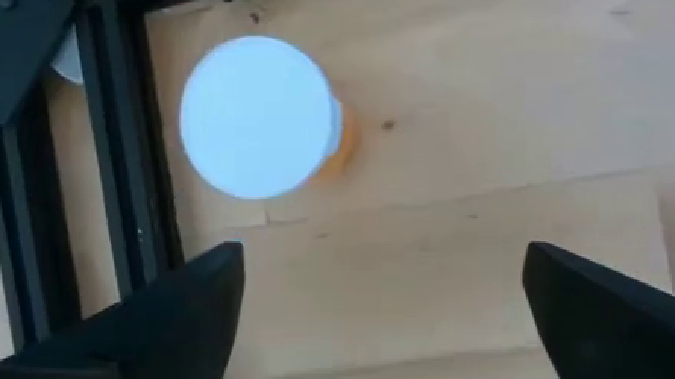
**Does the white cap located at (258, 117) lie on the left-hand or right-hand side of the gripper? Use a full sentence.**
To line up with the white cap located at (258, 117), the gripper must shift left.

**In the hand cam, gripper up or down to aim squarely at the white cap located at (258, 117)? Use a full sentence.**
As shown by the wrist cam, the gripper reaches the white cap located at (258, 117) in aim by moving up.

**What distance along the pointing axis separates the jaws from the white cap located at (258, 117)? Use a full sentence.**
The approach depth from the fingertips to the white cap located at (258, 117) is about 37 mm.

